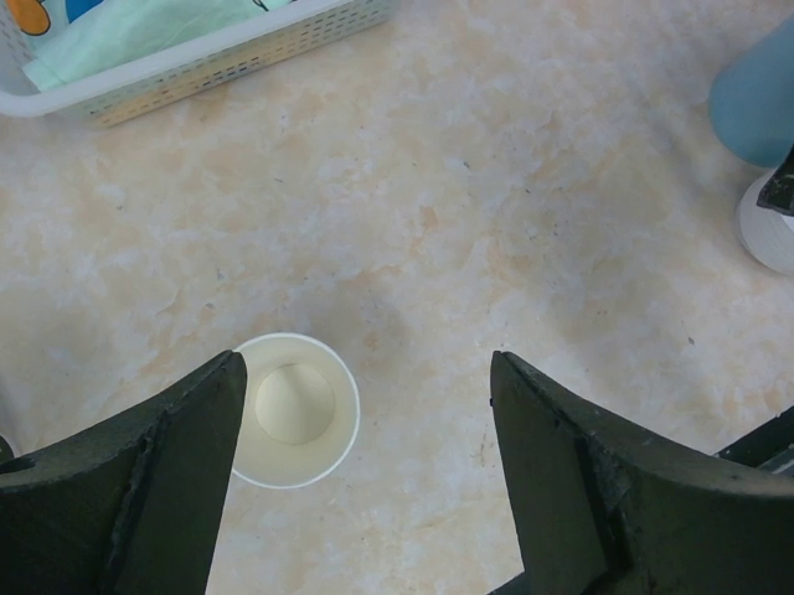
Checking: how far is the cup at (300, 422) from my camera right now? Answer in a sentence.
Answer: I'd say 410 mm.
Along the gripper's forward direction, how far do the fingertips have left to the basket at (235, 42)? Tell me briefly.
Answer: The basket: 275 mm.
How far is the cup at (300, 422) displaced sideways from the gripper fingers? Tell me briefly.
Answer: Roughly 50 mm left.
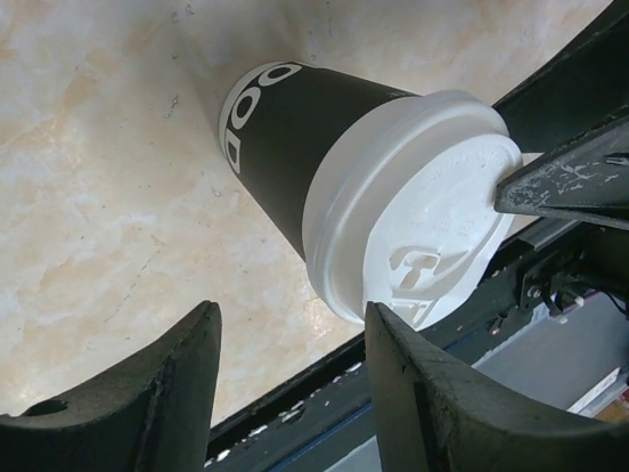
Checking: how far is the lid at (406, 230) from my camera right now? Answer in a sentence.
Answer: I'd say 156 mm.
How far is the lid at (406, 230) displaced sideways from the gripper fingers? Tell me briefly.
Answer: Roughly 36 mm right.
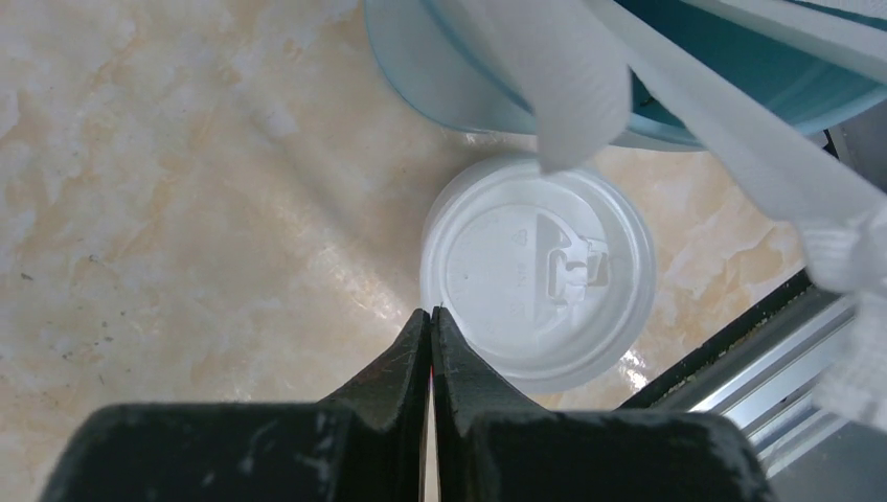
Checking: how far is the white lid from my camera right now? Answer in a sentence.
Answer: I'd say 195 mm.
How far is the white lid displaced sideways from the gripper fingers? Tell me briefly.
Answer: Roughly 45 mm right.
